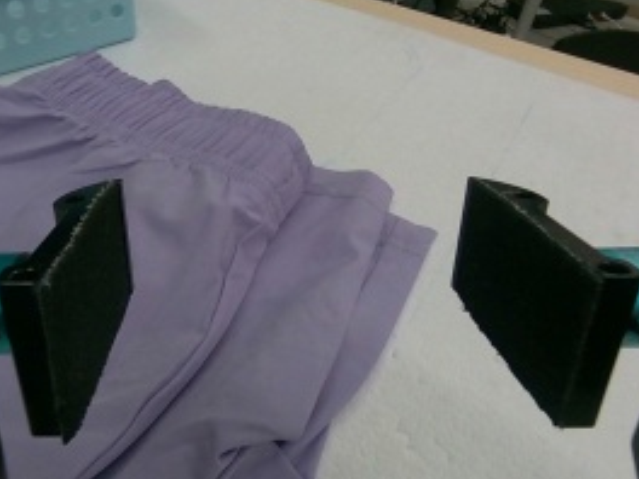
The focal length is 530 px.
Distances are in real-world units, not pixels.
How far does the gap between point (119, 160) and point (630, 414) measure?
214mm

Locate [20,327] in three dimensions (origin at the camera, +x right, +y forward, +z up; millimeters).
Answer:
(-41, 68, -12)

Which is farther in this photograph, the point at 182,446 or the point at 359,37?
the point at 359,37

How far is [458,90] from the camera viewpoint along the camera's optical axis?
0.340 metres

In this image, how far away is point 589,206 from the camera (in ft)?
0.905

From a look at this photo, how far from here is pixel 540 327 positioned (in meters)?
0.090

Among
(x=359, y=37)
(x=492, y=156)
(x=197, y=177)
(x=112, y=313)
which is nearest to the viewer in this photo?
(x=112, y=313)

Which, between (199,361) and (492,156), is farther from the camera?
(492,156)

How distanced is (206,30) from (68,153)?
0.584ft

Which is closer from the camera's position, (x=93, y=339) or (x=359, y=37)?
(x=93, y=339)

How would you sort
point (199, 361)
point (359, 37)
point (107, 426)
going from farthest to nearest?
point (359, 37) → point (199, 361) → point (107, 426)

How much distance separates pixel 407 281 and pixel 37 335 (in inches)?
6.83

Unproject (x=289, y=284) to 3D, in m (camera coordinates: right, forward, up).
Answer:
(-0.013, 0.208, -0.018)

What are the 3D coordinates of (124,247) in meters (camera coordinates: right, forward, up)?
(-0.040, 0.104, -0.002)

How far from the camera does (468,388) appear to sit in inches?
7.66

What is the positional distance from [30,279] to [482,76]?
0.341 m

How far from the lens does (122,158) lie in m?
0.216

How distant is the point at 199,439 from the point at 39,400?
9.6cm

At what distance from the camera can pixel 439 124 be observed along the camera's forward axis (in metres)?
0.310

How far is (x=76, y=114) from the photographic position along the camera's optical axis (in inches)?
9.22

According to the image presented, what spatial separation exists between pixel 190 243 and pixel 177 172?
3.7 cm

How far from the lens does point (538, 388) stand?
0.090 m

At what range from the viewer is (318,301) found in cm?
20.1
